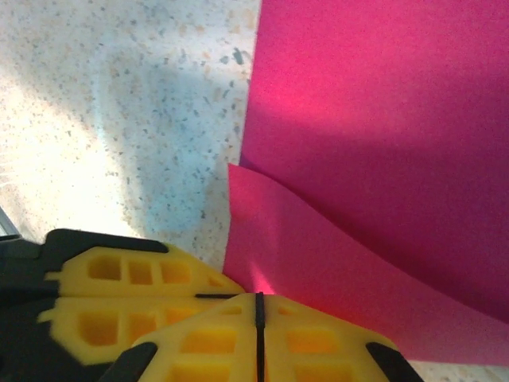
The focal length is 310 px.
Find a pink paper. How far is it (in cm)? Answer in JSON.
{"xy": [287, 251], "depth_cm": 9.8}
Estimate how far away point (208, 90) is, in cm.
10.5
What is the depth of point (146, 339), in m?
0.064
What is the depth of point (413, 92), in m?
0.065
